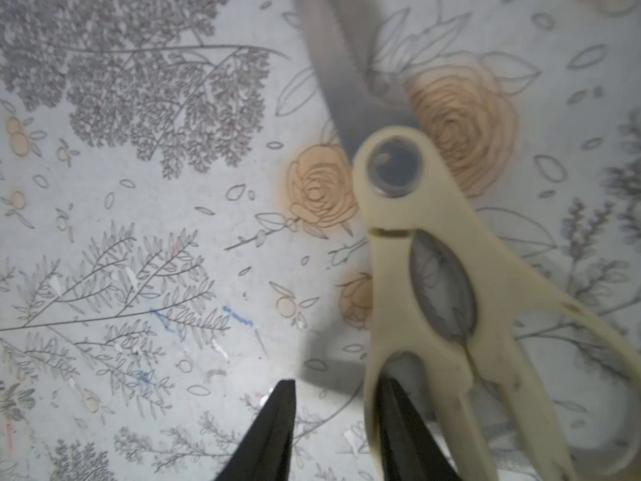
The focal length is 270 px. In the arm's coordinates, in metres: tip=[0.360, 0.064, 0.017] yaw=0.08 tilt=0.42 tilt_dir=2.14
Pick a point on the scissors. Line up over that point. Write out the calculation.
Scissors: at (408, 193)
Where the gripper would land: (341, 384)
Error right in the image ≈ 0.021 m
Error up in the image ≈ 0.065 m
Image right, in the arm's axes = (cos(yaw), sin(yaw)) = (cos(0.08), sin(0.08)) = (0.997, 0.080)
Image up, in the arm's axes = (-sin(yaw), cos(yaw)) = (-0.080, 0.997)
Move = error right × image right + error up × image up = 0.021 × (0.997, 0.080) + 0.065 × (-0.080, 0.997) = (0.016, 0.066) m
New position = tip + move = (0.360, 0.064) + (0.016, 0.066) = (0.376, 0.130) m
Length of the move = √(0.016² + 0.066²) = 0.068 m
Lined up before the move (within 0.02 m)? 0.068 ≥ 0.02, so no
